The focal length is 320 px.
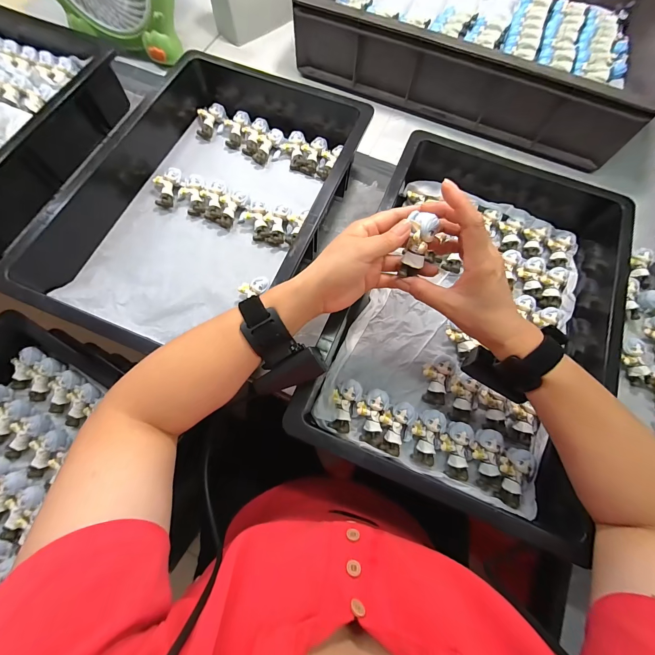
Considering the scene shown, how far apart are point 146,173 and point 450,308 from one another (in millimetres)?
471

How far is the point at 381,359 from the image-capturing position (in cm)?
40.8

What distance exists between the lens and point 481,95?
49.8 centimetres

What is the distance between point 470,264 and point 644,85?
517 millimetres

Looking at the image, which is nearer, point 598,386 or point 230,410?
point 598,386

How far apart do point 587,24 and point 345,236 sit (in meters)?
0.672

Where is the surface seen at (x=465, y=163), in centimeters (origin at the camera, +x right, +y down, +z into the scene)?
(21.3, -25.2, 48.7)

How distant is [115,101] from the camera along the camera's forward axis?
1.609 feet

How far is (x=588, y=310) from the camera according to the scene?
0.417 meters

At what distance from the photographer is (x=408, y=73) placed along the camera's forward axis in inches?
19.92

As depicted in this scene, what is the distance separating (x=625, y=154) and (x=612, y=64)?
144 millimetres

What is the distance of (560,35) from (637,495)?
704 mm

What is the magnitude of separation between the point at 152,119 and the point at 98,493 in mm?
540

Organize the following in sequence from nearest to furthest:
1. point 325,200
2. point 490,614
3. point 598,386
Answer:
point 490,614, point 598,386, point 325,200

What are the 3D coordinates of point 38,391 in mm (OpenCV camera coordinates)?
(-413, 92, 452)

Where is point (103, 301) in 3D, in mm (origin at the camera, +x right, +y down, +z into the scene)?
(-289, -34, 408)

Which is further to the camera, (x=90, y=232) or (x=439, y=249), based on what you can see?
(x=90, y=232)

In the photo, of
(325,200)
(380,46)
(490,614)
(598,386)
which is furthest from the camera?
(380,46)

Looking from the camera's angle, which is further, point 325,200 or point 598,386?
point 325,200

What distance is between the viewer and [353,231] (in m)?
0.282

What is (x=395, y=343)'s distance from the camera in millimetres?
415

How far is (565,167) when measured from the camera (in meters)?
0.532

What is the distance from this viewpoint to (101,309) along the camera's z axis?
0.403 meters
